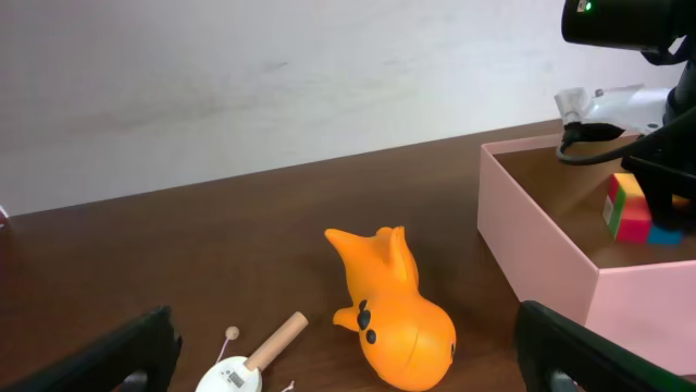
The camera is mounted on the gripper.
For the fingers to point straight at the orange toy, how much horizontal and vertical travel is needed (millimetres)? Answer: Move 34 millimeters to the right and 99 millimeters down.
Which direction and how far sideways to align the fingertips with the coloured puzzle cube near column 626, row 210 (millimetres)? Answer: 252 millimeters to the right, roughly.
How far off is the orange toy from whoever took this picture (millimetres)? Answer: Depth: 223 millimeters.
how much further does the gripper need to advance to be level with the coloured puzzle cube near column 626, row 210
Report lengths in millimetres. Answer: Estimated 209 millimeters.
